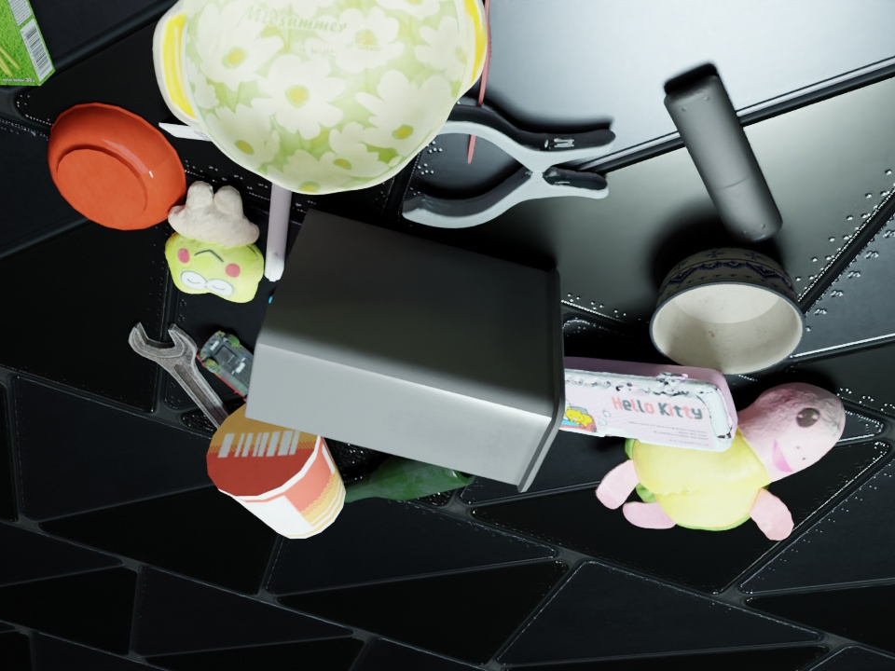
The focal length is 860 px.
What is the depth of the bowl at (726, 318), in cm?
69.0
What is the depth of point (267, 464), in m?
0.86
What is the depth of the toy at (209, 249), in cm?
75.7
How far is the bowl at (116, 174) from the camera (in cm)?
73.0
